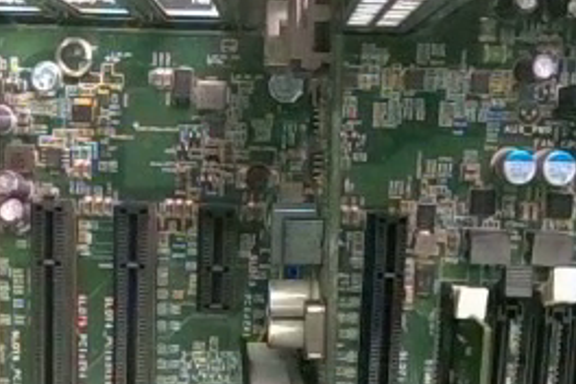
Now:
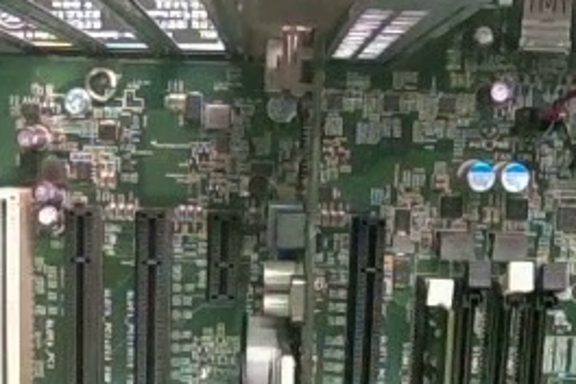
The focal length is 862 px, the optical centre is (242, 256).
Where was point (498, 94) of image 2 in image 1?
[541, 70]
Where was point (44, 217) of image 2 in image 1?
[7, 211]
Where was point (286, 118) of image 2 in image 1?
[291, 98]
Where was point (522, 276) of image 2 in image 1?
[568, 283]
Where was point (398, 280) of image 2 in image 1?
[420, 287]
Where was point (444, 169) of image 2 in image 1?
[474, 157]
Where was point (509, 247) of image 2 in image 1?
[551, 249]
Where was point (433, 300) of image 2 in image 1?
[463, 311]
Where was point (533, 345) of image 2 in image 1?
out of view
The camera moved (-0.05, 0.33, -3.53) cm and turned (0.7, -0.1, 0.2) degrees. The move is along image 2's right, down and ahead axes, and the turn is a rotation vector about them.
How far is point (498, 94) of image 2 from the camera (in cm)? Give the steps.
Same point in image 1: (541, 70)
Lens distortion: small
Corrected for the turn = (541, 70) rotated by (-0.7, 0.1, -0.2) degrees = (541, 80)
Shift in x = 541 - 498 = 43 px
Pixels from centre = 541 - 242 = 299 px
Depth = (focal length · move right - pixels from centre · move ahead) / shift = (862 · (-0.05) - 299 · (-3.53)) / 43 = (-43.1 - (-1055.47)) / 43 = 1012.37 / 43 = 23.5 cm
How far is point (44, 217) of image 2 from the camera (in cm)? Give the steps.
Same point in image 1: (7, 211)
Lens distortion: small
Corrected for the turn = (7, 211) rotated by (-0.7, 0.1, -0.2) degrees = (9, 222)
Shift in x = 9 - 44 = -35 px
Pixels from centre = 9 - 242 = -233 px
Depth = (focal length · move right - pixels from centre · move ahead) / shift = (862 · (-0.05) - (-233) · (-3.53)) / (-35) = (-43.1 - 822.49) / (-35) = -865.59 / (-35) = 24.7 cm
